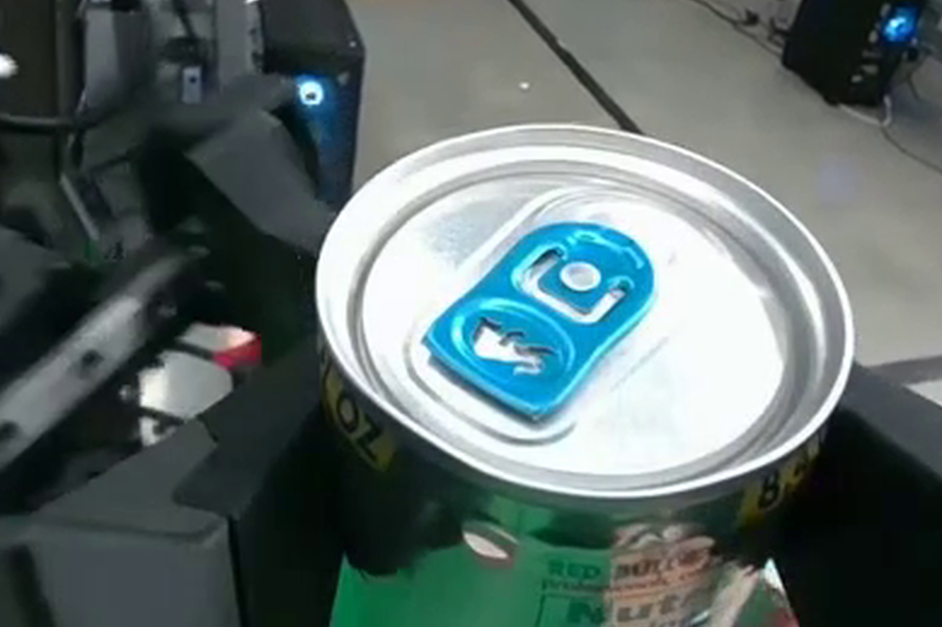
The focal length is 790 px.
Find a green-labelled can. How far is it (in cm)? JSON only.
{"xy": [579, 364], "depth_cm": 7.0}
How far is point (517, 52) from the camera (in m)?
3.27
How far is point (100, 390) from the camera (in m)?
0.16
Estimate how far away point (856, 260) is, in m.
2.33
